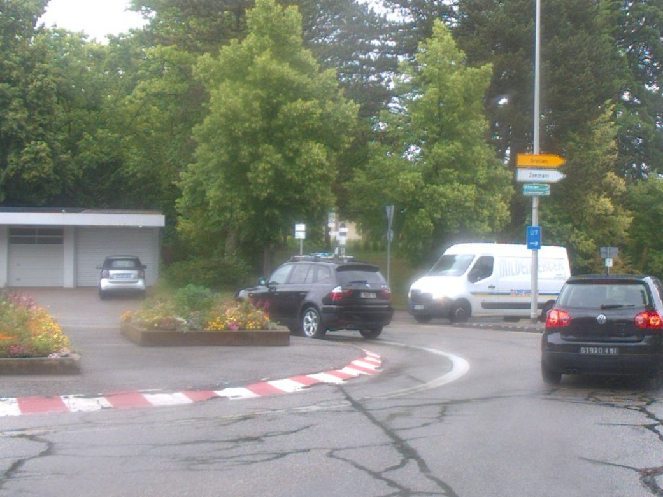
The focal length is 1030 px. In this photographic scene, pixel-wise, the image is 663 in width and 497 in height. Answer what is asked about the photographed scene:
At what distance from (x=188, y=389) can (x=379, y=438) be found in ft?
11.6

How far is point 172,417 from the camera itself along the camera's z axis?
412 inches

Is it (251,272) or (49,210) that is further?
(49,210)

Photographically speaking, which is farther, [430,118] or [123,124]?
[123,124]

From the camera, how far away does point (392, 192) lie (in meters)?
39.8

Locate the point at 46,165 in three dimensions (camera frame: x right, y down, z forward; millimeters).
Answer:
(-15609, -4325, 57396)

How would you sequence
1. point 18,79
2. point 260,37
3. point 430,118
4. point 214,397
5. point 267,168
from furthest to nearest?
point 18,79
point 430,118
point 260,37
point 267,168
point 214,397

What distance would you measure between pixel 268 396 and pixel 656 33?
51.2 metres

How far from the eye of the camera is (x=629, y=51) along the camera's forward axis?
58.6m

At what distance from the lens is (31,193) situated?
5967 cm

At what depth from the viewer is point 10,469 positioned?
313 inches

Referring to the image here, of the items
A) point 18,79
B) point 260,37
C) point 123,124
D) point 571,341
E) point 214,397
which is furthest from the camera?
point 123,124

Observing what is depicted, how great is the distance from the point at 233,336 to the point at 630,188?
121ft

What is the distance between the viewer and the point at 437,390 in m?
12.8

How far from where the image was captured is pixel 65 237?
150 feet

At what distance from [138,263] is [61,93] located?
2607 cm

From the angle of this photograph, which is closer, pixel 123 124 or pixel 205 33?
pixel 205 33

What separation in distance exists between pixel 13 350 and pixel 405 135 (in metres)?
30.6

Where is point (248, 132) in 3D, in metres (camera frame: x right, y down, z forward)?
(-2.90, -3.85, 36.10)

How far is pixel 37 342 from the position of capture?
13161 millimetres

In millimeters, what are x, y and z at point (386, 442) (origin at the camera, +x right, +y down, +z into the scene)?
(491, 1637, 9080)

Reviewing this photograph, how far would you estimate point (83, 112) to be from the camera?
6630 cm

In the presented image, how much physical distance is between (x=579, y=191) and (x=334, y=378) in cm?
3342
